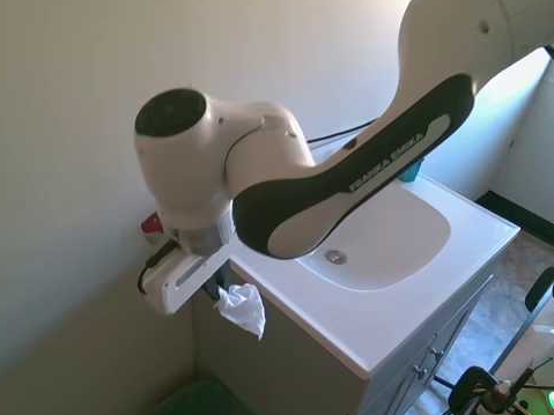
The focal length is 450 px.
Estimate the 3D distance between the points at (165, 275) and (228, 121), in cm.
19.9
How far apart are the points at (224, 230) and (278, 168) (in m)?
0.139
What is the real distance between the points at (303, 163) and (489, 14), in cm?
20.2
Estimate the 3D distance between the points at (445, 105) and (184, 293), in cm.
38.0
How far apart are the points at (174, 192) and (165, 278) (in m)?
0.120
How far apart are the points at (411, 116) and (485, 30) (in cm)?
9.5
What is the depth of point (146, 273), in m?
0.525
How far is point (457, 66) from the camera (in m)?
0.386
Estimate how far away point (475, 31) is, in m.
0.385
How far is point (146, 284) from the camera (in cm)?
53.3
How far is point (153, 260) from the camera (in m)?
0.522
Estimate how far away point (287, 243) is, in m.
0.429
